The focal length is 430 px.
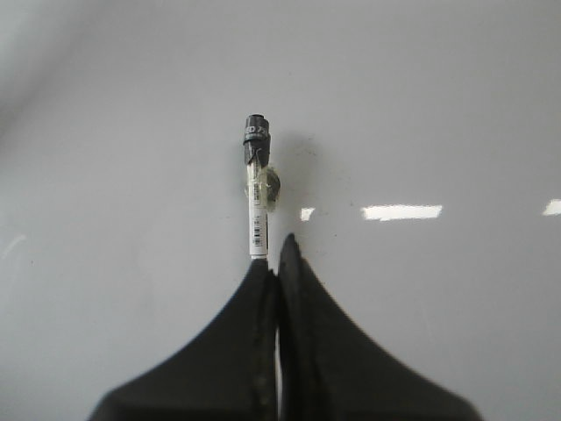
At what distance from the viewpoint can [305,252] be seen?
35.3 centimetres

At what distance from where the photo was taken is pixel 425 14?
0.385 m

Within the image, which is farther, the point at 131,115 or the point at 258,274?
the point at 131,115

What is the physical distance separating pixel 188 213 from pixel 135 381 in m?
0.301

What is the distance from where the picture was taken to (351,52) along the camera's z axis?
1.245ft

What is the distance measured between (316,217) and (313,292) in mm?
261

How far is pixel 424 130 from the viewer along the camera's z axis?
14.54 inches

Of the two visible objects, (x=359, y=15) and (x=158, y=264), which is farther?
(x=359, y=15)

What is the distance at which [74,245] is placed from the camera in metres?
0.353

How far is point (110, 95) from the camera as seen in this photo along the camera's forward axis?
37.3cm

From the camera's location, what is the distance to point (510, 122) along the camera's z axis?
371mm

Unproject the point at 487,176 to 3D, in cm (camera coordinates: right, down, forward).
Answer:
(17.3, -1.2, 36.4)

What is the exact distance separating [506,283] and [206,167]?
0.263 meters

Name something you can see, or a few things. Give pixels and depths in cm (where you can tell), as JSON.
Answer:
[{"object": "whiteboard", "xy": [456, 105], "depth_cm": 37.3}, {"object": "marker", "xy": [256, 188]}]

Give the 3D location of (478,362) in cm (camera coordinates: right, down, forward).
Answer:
(15.5, 13.5, 34.2)

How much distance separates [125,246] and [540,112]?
1.206 ft

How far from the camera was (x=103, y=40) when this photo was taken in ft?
1.249

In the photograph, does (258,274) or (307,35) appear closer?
(258,274)
